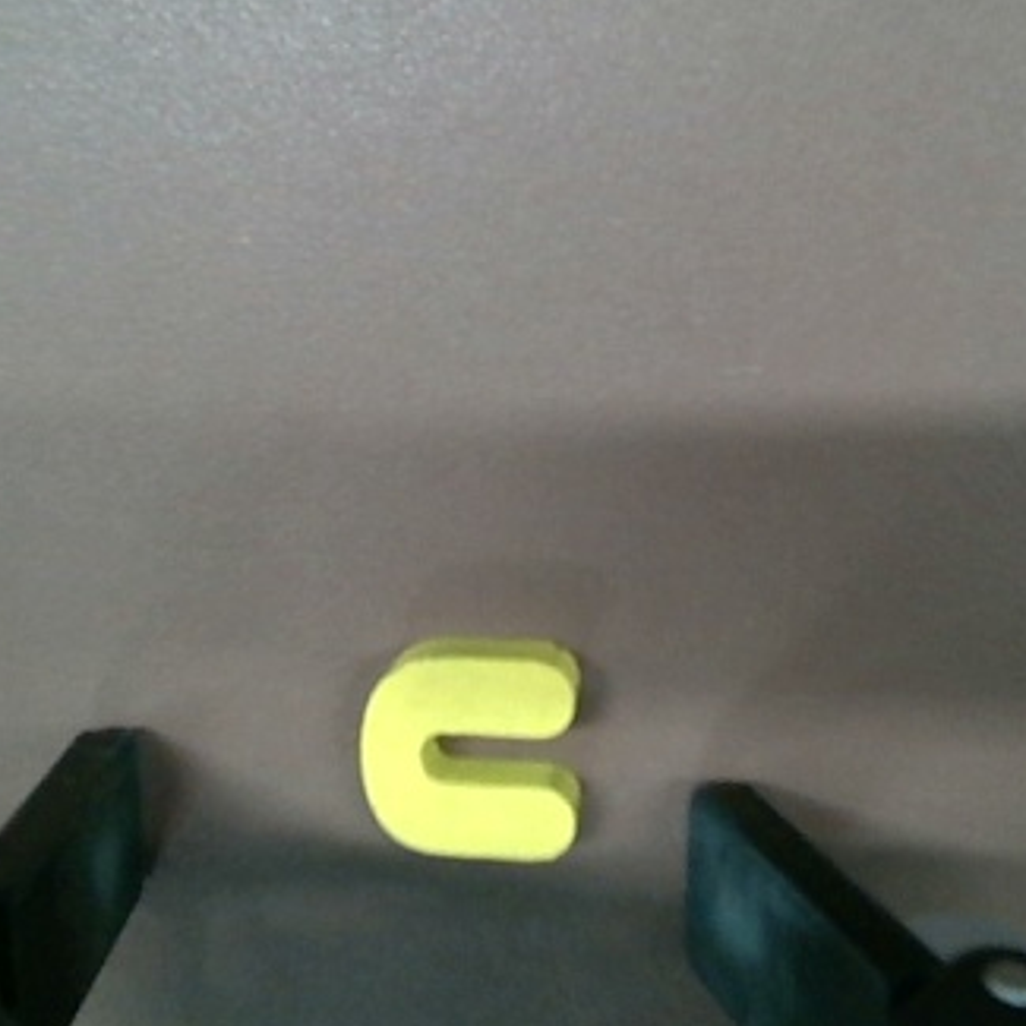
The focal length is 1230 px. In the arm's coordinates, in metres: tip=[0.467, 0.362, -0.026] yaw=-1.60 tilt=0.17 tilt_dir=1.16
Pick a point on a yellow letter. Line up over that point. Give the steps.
Yellow letter: at (453, 686)
Going straight down, the gripper lands at: (432, 787)
Offset right in the image ≈ 0.008 m
Offset up in the image ≈ 0.022 m
Image right, in the arm's axes = (cos(yaw), sin(yaw)) = (cos(-1.60), sin(-1.60)) = (-0.029, -1.000)
Image up, in the arm's axes = (-sin(yaw), cos(yaw)) = (1.000, -0.029)
Move = offset right × image right + offset up × image up = 0.008 × (-0.029, -1.000) + 0.022 × (1.000, -0.029) = (0.022, -0.009) m
New position = tip + move = (0.467, 0.362) + (0.022, -0.009) = (0.489, 0.353) m
Length of the move = √(0.022² + (-0.009)²) = 0.024 m
Lined up already (within 0.02 m)? 0.024 ≥ 0.02, so no
